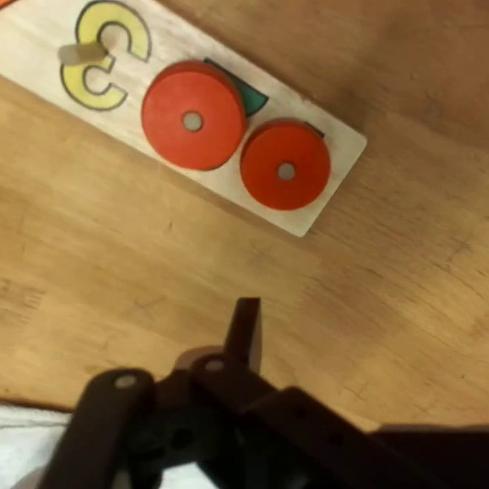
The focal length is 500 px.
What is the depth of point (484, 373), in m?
0.285
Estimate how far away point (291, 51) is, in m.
0.202
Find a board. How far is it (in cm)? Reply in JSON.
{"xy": [9, 32], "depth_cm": 18.8}
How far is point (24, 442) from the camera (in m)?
0.261
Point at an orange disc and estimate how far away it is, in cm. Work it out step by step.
Location: (193, 114)
Endpoints: (151, 84), (237, 147)
Apparent size = √((237 - 151)² + (147 - 84)²) = 107 px
Actual size ≈ 3.7 cm
Depth = focal length · actual size / apparent size = 500 · 3.7 / 107 = 17.3 cm
